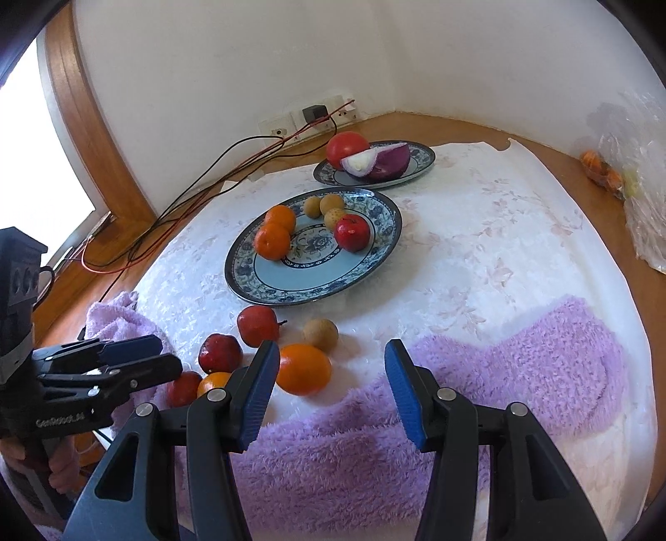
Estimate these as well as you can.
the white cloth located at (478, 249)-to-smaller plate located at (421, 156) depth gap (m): 0.137
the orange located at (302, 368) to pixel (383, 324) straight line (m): 0.065
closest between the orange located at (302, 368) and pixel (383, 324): orange located at (302, 368)
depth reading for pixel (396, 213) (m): 0.221
